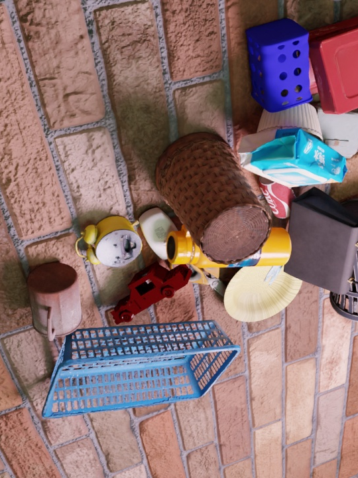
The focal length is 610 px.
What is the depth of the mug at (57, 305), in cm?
108.0
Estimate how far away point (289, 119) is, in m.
1.011
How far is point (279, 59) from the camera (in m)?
0.932
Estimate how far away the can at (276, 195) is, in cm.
116.1
